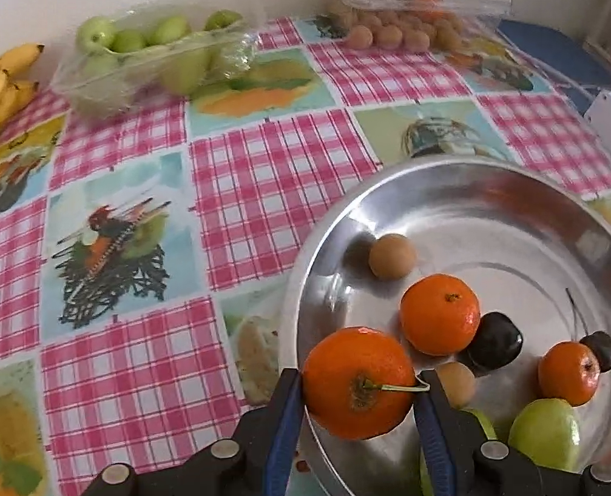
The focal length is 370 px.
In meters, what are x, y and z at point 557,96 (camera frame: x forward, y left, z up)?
(0.313, -0.265, 0.174)

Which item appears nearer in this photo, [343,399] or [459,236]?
[343,399]

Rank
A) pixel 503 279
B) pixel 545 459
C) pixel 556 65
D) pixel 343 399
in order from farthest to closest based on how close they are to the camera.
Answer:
1. pixel 556 65
2. pixel 503 279
3. pixel 545 459
4. pixel 343 399

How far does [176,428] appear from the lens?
0.17 m

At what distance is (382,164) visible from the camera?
25.3 cm

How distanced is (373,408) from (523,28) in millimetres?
576

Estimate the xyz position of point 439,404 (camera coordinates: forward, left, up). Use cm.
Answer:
(9.2, -3.7, -4.3)

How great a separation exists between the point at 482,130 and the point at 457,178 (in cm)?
9.7

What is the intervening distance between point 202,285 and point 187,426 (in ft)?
0.26

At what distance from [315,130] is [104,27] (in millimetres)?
239

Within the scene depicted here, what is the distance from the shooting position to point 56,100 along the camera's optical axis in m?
0.32

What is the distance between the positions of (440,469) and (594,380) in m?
0.14

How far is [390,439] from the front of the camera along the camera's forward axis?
16.2 centimetres

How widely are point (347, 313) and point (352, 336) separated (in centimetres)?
8.1

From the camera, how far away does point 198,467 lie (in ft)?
0.23

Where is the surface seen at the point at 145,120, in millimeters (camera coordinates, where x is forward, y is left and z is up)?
(283, 137, 109)

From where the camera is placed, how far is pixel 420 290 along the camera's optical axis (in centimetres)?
17.2

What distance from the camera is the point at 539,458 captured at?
0.12 meters

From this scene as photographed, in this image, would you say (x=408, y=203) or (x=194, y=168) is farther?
(x=194, y=168)

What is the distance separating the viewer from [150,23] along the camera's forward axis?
1.027ft

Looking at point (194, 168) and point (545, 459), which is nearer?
point (545, 459)

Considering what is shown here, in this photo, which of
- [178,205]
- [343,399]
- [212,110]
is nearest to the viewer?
[343,399]

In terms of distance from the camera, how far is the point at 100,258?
219mm
